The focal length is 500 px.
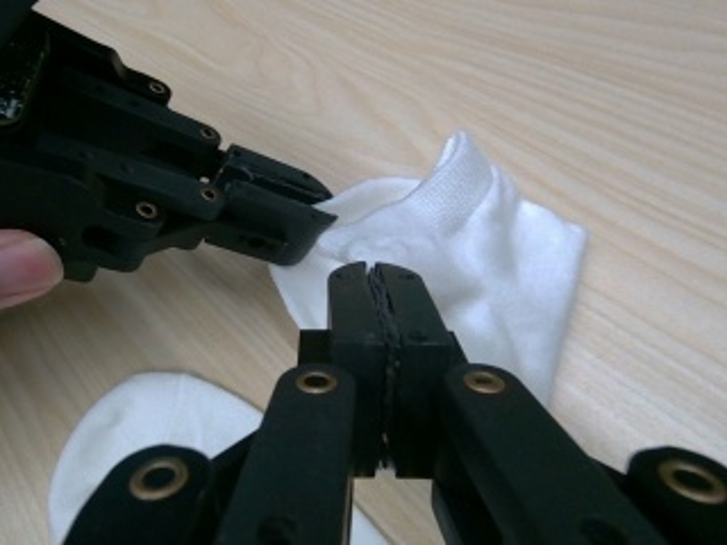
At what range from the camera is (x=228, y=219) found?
14.5 centimetres

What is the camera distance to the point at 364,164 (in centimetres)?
21.0

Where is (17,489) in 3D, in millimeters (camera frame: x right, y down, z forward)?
(-117, 74, 158)

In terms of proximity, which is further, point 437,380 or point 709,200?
point 709,200

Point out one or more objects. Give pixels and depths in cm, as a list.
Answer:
- flat sock [153,423]: 15.8 cm

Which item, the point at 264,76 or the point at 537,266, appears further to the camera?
the point at 264,76

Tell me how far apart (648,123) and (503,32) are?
3.22 inches

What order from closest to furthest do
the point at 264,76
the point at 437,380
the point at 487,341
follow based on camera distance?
the point at 437,380 → the point at 487,341 → the point at 264,76

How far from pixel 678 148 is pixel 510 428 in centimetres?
18.2

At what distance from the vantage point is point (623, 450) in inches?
5.78

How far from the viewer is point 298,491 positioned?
0.050 metres

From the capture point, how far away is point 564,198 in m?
0.191

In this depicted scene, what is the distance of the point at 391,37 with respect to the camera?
25.0 centimetres

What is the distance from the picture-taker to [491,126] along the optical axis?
213 millimetres

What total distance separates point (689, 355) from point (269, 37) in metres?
0.239

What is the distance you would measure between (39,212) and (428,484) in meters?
0.128

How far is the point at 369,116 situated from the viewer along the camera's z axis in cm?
22.4

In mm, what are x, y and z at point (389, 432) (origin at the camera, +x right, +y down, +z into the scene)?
(4, 26, 80)
